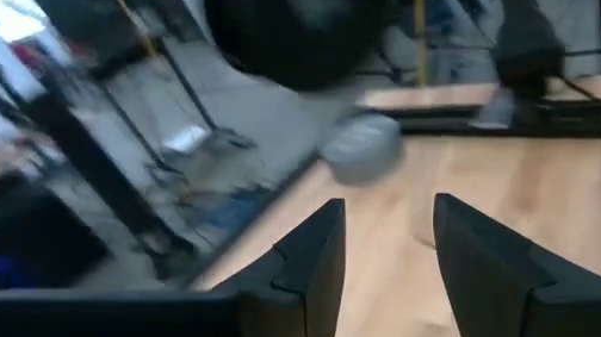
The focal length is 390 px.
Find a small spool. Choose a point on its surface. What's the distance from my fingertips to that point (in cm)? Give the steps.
Where the fingertips would meet: at (394, 216), depth ≈ 11.0 cm
Small spool: at (361, 153), depth ≈ 64.2 cm
Forward = object depth - fingertip depth = 64.2 - 11.0 = 53.2 cm
Right of the fingertips ≈ -0.4 cm
Down from the fingertips ≈ -1.2 cm
Total distance = √(forward² + right² + down²) = √(53.2² + (-0.4)² + (-1.2)²) = 53.2 cm
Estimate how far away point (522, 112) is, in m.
0.58
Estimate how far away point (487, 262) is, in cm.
7.5
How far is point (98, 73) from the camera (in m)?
2.44
